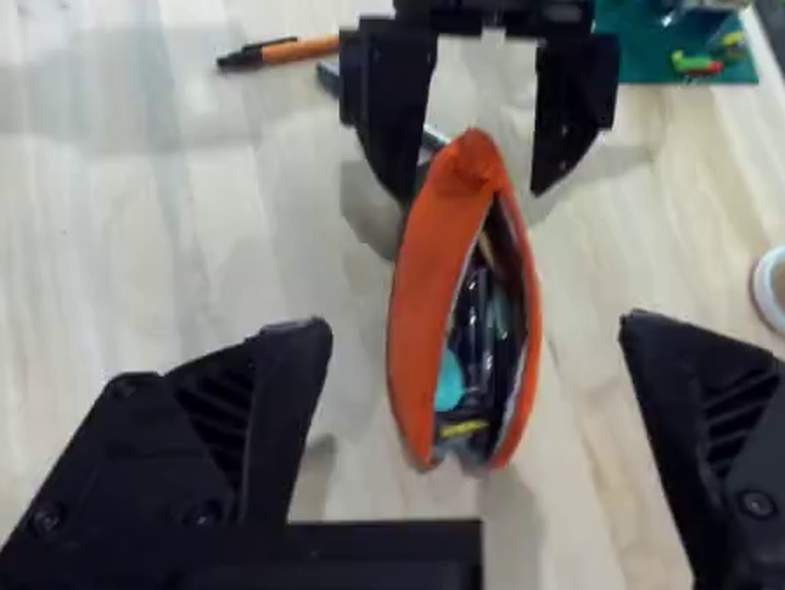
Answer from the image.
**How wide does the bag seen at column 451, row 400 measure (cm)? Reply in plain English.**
From the image, the width of the bag seen at column 451, row 400 is estimated at 9.4 cm.

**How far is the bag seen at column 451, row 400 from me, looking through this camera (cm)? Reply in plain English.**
Relative to the camera, the bag seen at column 451, row 400 sits at a depth of 41.0 cm.

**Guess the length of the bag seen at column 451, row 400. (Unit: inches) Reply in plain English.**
The actual length of the bag seen at column 451, row 400 is close to 8.8 in.

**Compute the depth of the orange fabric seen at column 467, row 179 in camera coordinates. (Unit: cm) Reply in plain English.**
Looking through the camera, the orange fabric seen at column 467, row 179 is about 40.2 cm away.

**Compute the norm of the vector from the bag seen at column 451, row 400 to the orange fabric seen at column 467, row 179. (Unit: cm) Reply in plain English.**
As the crow flies, the bag seen at column 451, row 400 to the orange fabric seen at column 467, row 179 is 14.1 cm.

